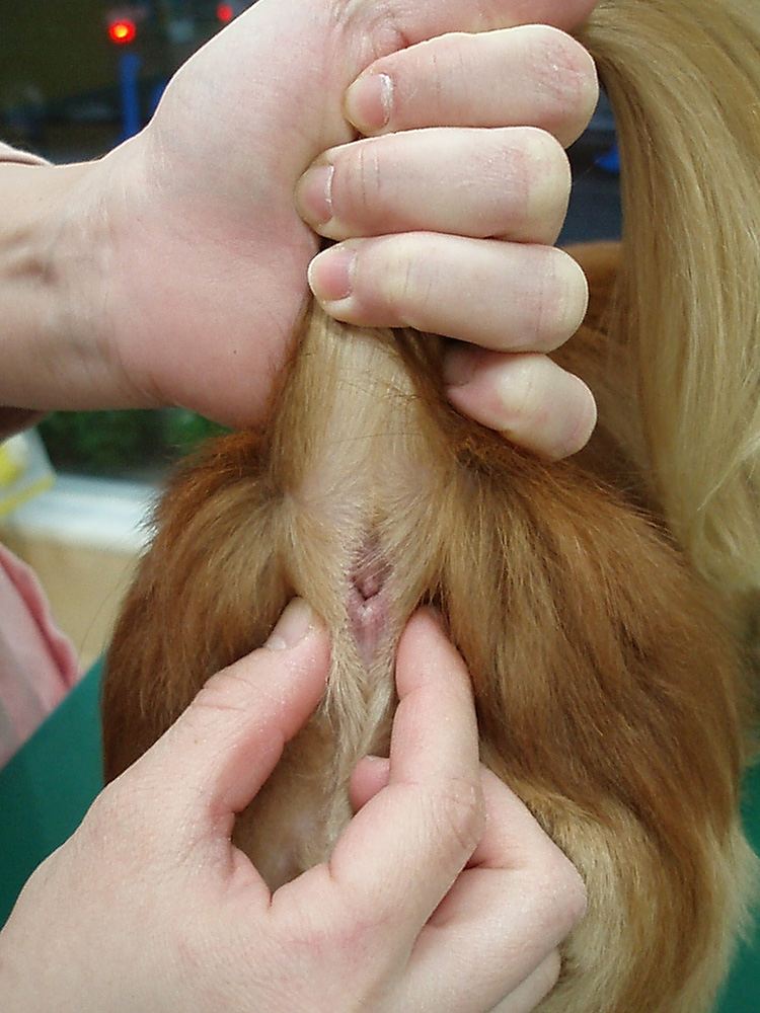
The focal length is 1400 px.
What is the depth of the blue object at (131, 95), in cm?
71.5
